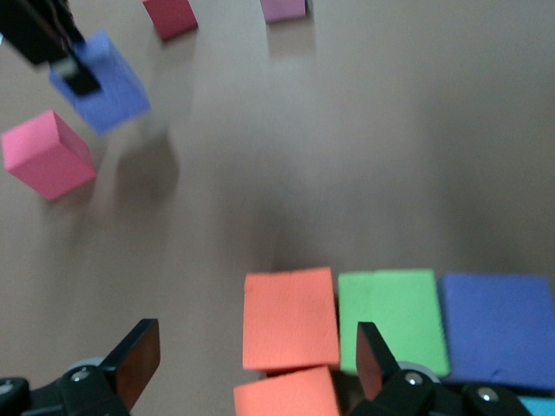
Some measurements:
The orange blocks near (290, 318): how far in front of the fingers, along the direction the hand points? Roughly 2 in
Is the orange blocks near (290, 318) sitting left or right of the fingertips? Right
